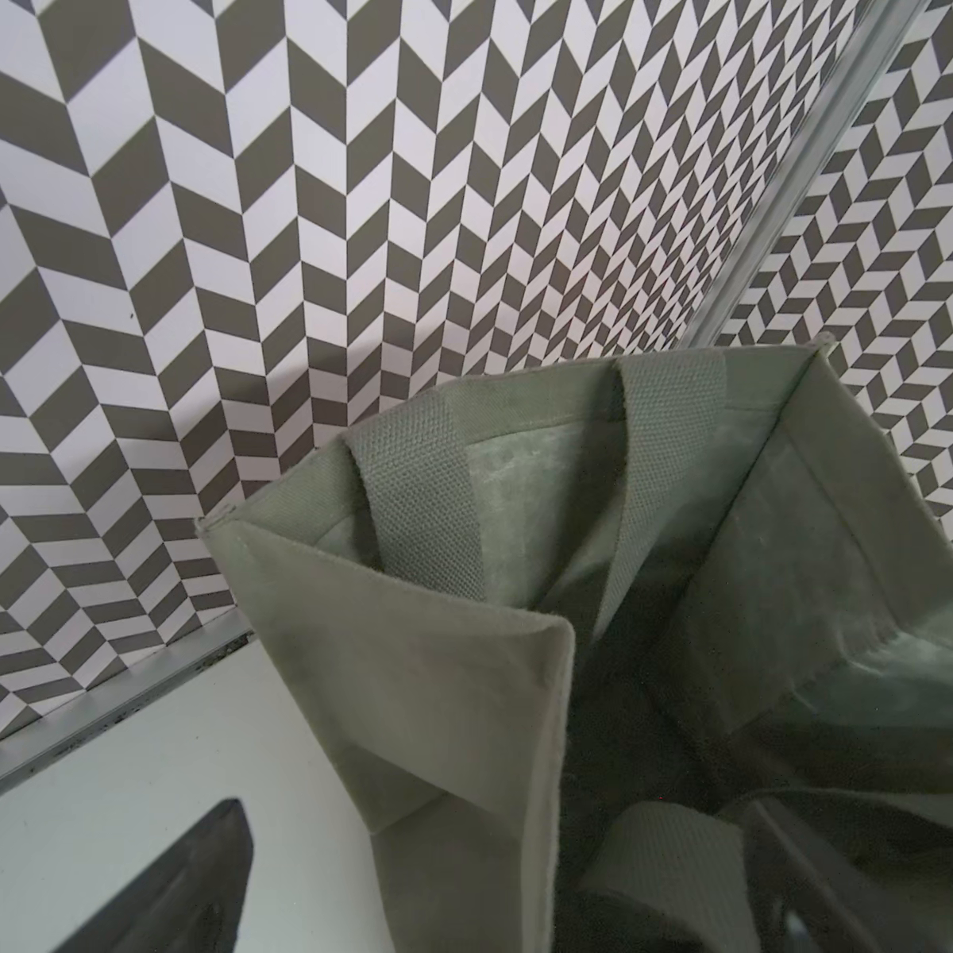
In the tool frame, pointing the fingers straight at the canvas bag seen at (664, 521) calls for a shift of 9.8cm right and 3.8cm down.
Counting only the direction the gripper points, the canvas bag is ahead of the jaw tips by 17.1cm.
